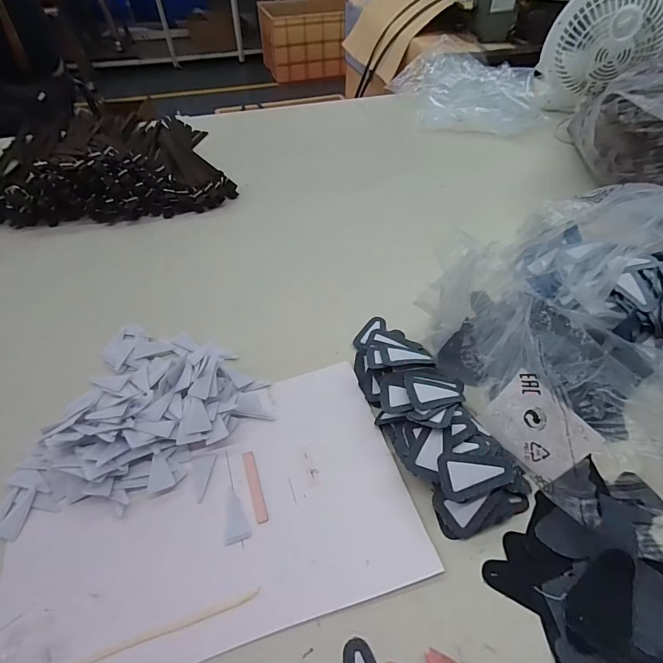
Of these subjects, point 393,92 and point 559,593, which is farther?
point 393,92

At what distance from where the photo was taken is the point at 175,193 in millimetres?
720

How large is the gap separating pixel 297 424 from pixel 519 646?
0.882ft

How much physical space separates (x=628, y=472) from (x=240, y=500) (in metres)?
0.395

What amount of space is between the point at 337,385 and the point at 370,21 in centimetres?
174.4

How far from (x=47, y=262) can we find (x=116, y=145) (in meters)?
0.366

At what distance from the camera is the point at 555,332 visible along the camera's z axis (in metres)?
0.457

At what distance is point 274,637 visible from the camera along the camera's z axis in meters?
0.306

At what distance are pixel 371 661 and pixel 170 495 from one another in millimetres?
227

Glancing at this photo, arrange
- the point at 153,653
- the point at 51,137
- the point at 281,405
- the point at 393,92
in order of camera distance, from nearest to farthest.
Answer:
the point at 153,653 → the point at 281,405 → the point at 51,137 → the point at 393,92

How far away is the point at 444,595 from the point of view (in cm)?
32.1

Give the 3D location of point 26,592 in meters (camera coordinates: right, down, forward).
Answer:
(-0.260, 0.222, 0.325)

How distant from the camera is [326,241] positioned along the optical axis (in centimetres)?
75.7

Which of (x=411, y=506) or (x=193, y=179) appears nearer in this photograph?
(x=411, y=506)

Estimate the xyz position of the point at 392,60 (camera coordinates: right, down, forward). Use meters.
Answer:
(0.216, -0.965, 1.358)

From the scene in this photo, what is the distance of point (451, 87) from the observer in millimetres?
1078

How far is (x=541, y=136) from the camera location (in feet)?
3.040

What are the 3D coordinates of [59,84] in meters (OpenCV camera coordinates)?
(-0.962, -0.874, 1.351)

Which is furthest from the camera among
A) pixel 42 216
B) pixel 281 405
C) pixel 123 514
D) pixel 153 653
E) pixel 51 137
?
pixel 51 137

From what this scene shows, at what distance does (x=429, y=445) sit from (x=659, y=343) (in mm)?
347

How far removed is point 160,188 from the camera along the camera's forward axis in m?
0.717

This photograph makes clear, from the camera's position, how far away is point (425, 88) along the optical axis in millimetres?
1089

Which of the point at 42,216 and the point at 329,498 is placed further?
the point at 42,216
